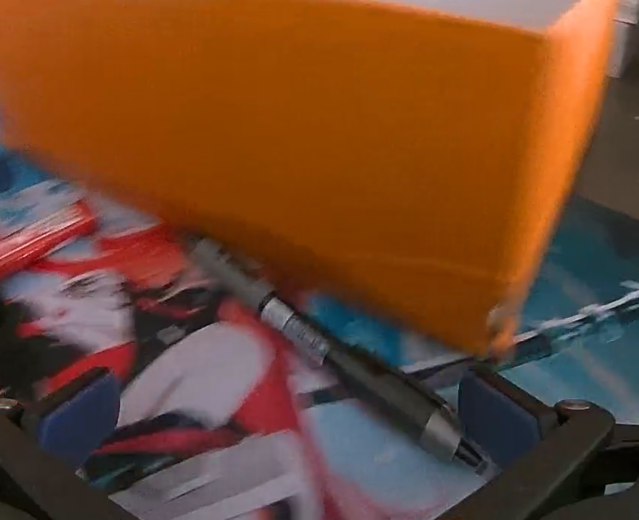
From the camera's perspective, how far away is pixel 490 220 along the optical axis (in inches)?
5.31

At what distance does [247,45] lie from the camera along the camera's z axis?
141mm

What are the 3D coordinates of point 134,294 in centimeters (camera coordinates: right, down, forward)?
(-6.8, 1.3, 19.9)

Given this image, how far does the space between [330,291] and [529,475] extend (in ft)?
0.40

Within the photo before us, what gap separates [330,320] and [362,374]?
0.095ft

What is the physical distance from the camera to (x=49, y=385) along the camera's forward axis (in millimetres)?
168

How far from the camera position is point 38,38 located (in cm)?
19.6

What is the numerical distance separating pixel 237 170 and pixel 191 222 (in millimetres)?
43

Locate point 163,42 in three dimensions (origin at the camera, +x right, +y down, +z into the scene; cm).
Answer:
(-4.7, -6.6, 15.8)

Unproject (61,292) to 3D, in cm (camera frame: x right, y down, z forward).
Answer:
(-9.9, 1.3, 20.1)

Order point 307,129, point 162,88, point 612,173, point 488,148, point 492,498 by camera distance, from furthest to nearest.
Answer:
point 612,173 > point 162,88 > point 307,129 > point 488,148 > point 492,498

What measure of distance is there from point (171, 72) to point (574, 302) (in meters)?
0.16

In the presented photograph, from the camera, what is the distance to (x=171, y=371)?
0.17 meters

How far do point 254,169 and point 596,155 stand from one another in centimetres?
19.0

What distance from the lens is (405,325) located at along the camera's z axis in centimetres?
17.6

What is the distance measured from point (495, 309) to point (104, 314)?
133 millimetres

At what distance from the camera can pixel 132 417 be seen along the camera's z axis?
6.26 inches

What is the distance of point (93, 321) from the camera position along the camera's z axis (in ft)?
0.62

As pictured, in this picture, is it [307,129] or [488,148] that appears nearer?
[488,148]

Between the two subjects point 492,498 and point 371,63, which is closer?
point 492,498

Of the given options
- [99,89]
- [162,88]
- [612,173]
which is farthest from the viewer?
[612,173]

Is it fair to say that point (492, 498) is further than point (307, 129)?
No

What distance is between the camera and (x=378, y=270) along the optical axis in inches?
6.53
